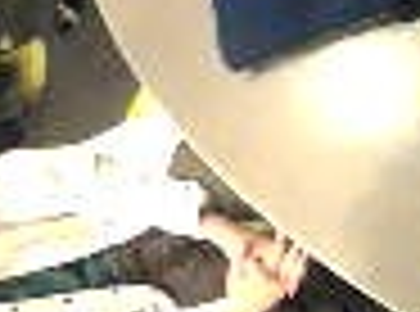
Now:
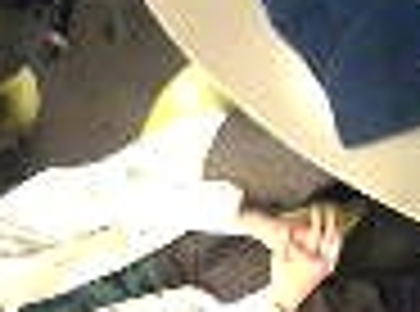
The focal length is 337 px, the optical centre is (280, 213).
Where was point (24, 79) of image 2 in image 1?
[34, 49]
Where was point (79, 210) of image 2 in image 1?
[43, 193]
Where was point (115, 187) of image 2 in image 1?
[81, 174]
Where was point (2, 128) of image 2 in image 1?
[7, 96]
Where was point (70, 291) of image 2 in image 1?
[27, 274]
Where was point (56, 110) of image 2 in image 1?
[62, 84]
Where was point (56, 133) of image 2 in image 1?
[61, 106]
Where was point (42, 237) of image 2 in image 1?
[5, 217]
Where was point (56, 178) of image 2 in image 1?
[25, 158]
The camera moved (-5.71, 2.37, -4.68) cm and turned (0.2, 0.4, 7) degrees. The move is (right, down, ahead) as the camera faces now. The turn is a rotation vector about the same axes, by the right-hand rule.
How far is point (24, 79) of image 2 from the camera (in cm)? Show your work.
Same point in image 1: (34, 49)
Lens distortion: too large to triangulate
Estimated depth ≈ 202.1 cm
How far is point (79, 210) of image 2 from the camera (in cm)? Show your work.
Same point in image 1: (43, 193)
Lens distortion: too large to triangulate
Estimated depth ≈ 55.5 cm
